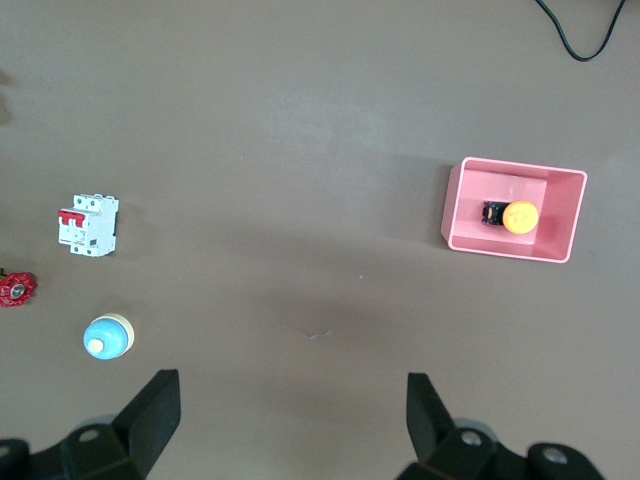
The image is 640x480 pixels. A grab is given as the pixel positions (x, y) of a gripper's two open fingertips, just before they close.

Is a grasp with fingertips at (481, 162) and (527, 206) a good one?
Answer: No

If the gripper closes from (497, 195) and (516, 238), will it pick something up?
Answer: Yes

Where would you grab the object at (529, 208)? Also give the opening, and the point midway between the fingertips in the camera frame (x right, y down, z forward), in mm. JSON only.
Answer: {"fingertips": [[503, 238], [516, 190]], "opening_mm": 59, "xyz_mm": [227, -32, 467]}

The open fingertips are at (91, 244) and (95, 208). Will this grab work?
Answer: No

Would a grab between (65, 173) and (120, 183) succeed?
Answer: No

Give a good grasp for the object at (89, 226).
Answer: [[87, 191], [87, 257]]

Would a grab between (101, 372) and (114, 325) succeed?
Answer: No

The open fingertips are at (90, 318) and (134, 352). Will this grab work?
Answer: Yes

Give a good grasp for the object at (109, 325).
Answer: [[95, 311], [129, 356]]

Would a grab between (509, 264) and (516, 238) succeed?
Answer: Yes

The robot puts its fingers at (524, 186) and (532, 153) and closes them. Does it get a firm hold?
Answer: Yes

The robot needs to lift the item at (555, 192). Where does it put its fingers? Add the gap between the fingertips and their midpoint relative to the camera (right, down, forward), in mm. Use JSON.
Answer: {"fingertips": [[496, 260], [500, 238]], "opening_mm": 28, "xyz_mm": [223, 10, 488]}

